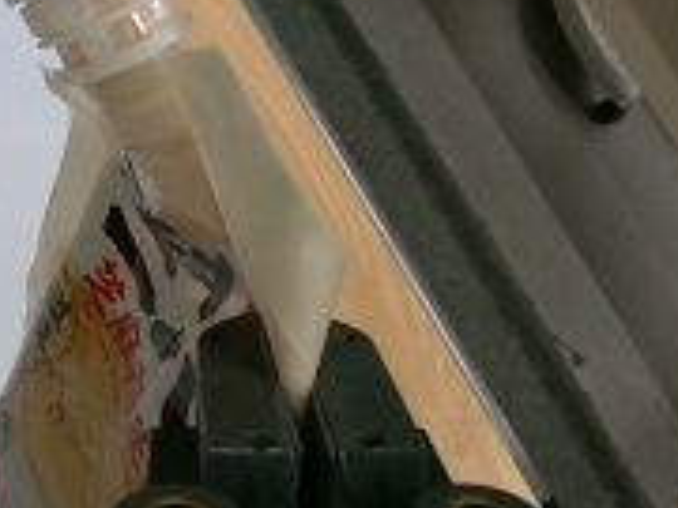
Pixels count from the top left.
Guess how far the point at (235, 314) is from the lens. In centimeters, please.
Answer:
around 10.4 cm
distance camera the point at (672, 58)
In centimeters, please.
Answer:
around 134.4 cm
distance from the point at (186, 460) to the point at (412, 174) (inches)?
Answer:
around 56.3 in
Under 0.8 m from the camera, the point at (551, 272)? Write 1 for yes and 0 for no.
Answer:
0
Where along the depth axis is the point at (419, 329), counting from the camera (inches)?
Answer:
around 20.4 in
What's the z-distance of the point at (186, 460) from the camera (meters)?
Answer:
around 0.085 m
